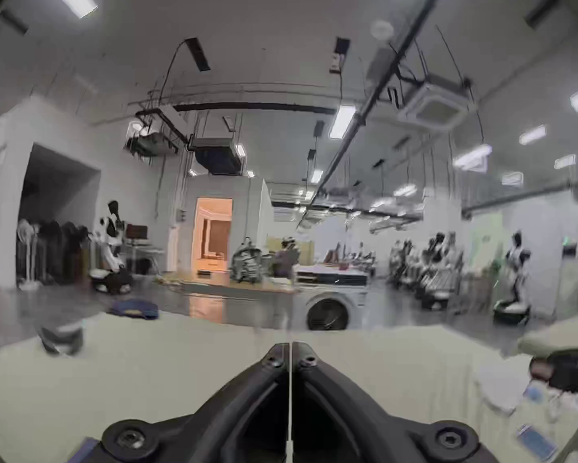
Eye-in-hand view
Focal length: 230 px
[request] Check which of the spot at (240, 193) and the spot at (106, 329) is farther from the camera.
[reply] the spot at (240, 193)
[request] For this image, determine the depth of the spot at (465, 388). (in centimetres) Roughly is fine.
[reply] 50 centimetres
[request] For my depth test, please say which of the spot at (350, 197) and the spot at (196, 114) is the farther object.
[reply] the spot at (350, 197)
[request] Out of the spot at (441, 209) and the spot at (435, 299), which is closer in?
[reply] the spot at (435, 299)
[request] How far is the spot at (106, 329) from the spot at (240, 193)? (in centimetres) Roughly is fine.
[reply] 633 centimetres
[request] How far is the spot at (441, 209) located from the spot at (350, 197)? (in centimetres) Roughly is fine.
[reply] 341 centimetres
